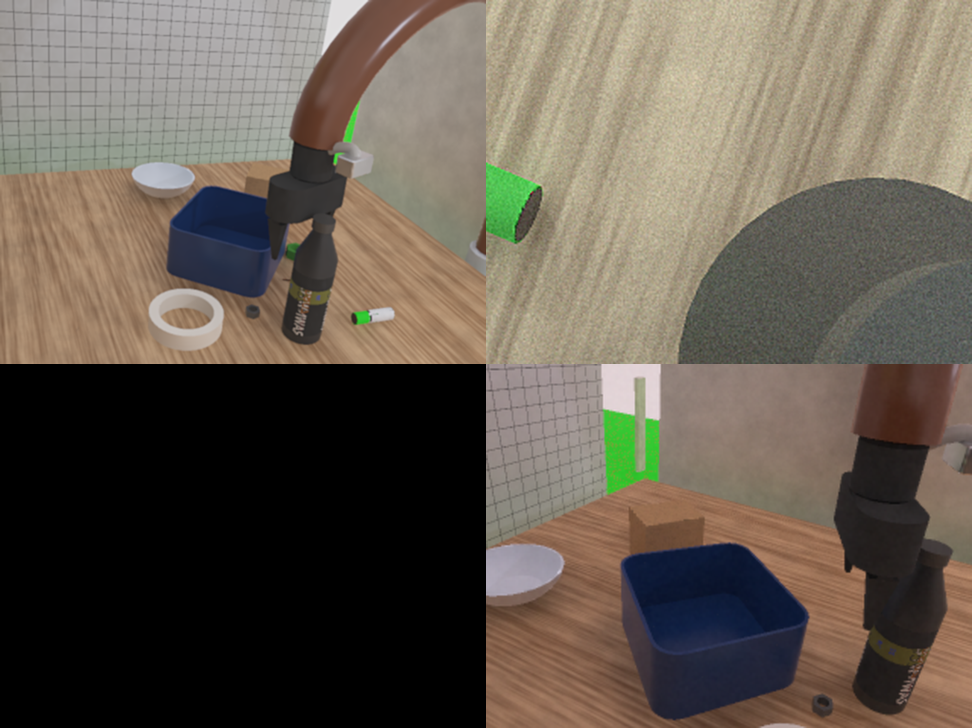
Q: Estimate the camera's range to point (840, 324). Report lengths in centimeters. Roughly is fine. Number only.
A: 7
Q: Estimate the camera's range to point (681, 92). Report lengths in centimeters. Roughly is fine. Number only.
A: 25
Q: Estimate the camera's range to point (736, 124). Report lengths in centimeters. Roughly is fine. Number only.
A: 25
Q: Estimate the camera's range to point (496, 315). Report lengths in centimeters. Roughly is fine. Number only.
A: 24
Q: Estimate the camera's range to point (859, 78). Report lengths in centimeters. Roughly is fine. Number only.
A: 25
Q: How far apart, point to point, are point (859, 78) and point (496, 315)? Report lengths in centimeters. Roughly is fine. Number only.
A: 13
